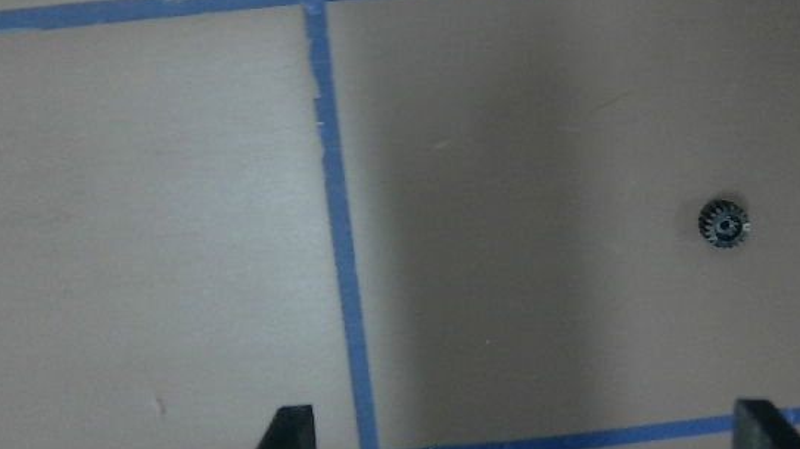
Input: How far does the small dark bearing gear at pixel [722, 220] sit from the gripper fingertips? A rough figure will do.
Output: That's about 21 centimetres.
